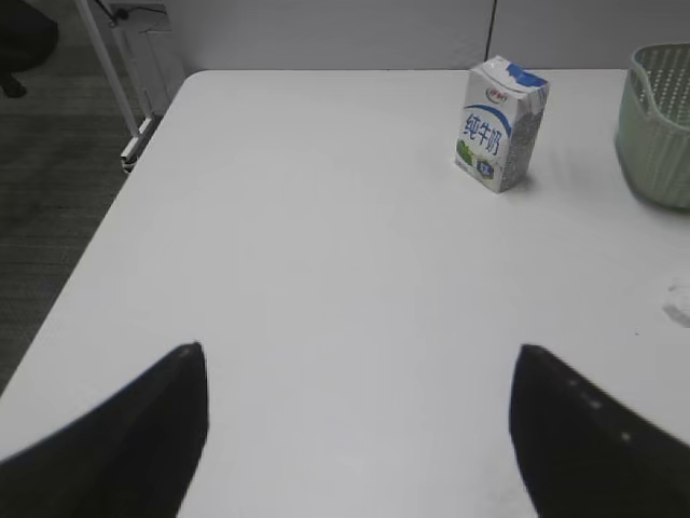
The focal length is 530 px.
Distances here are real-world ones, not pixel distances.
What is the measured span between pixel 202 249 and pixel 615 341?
334mm

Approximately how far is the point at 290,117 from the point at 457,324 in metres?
0.323

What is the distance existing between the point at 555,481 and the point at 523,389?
1.9 cm

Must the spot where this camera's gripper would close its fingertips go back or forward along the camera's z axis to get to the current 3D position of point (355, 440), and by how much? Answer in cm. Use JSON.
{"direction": "forward", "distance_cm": 22.1}

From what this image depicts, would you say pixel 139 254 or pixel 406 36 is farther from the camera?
pixel 406 36

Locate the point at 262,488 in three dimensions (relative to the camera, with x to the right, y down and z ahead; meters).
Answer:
(-0.050, 0.149, 0.323)

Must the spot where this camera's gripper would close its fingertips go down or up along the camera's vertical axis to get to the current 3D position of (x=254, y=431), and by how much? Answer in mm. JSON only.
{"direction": "down", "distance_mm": 89}

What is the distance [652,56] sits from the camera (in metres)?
0.523

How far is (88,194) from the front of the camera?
1.599m

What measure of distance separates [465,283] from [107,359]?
0.910ft

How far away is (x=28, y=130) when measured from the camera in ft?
6.032

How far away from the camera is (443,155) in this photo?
1.776ft

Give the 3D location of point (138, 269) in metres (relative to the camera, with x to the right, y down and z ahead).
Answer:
(-0.175, 0.024, 0.452)

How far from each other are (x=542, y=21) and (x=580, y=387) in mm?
614

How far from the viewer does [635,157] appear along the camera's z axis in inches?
18.64

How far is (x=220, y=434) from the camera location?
347 millimetres

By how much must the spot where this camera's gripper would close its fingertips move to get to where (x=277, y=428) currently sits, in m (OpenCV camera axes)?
(-0.047, 0.087, 0.228)

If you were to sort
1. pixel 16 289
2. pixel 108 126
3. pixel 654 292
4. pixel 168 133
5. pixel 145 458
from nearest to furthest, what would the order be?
1. pixel 145 458
2. pixel 654 292
3. pixel 168 133
4. pixel 16 289
5. pixel 108 126

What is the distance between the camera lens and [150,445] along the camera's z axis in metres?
0.091

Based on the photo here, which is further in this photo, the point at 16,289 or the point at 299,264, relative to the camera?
the point at 16,289

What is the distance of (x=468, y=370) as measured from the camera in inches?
14.64

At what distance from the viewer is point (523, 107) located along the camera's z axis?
0.436 metres

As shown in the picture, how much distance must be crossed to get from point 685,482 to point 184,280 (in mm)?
412

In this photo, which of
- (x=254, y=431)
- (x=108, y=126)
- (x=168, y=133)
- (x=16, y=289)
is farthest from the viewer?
(x=108, y=126)

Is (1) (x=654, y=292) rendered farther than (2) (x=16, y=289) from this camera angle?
No

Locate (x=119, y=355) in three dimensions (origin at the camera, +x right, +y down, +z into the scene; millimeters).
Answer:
(-166, 84, 392)

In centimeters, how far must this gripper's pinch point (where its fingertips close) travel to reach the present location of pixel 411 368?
26.4
